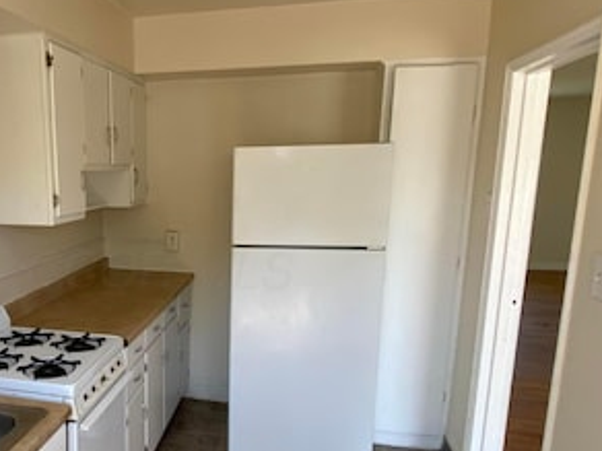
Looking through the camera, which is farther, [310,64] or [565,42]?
[310,64]

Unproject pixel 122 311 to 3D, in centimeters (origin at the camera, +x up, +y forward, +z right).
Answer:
(-43, 256, -89)

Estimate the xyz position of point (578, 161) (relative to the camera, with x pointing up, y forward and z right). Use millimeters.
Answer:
(757, 8208, 3323)

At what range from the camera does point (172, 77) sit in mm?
3300

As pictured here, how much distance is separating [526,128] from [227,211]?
1638 mm

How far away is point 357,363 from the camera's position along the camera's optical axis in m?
2.82

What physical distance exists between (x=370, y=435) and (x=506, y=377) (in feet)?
2.23

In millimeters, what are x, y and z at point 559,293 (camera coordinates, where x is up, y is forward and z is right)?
(-852, 7433, 2888)

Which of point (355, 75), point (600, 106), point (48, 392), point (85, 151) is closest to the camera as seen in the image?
point (48, 392)

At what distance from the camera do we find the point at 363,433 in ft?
9.38

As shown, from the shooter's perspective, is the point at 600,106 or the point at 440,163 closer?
the point at 600,106

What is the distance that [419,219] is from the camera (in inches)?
125

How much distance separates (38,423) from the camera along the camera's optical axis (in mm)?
1399

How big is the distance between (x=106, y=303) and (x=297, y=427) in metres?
1.18

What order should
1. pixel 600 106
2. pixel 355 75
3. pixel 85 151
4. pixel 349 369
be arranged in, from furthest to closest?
pixel 355 75 > pixel 349 369 > pixel 85 151 > pixel 600 106

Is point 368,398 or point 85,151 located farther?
point 368,398

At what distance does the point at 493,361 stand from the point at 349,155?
1.14 metres

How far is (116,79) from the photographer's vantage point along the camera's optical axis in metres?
2.75

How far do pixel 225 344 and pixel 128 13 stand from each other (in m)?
2.12

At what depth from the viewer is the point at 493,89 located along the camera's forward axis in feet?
9.74

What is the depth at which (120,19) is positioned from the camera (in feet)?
9.49

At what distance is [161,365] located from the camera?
9.21ft

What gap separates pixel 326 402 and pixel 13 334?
5.20 ft
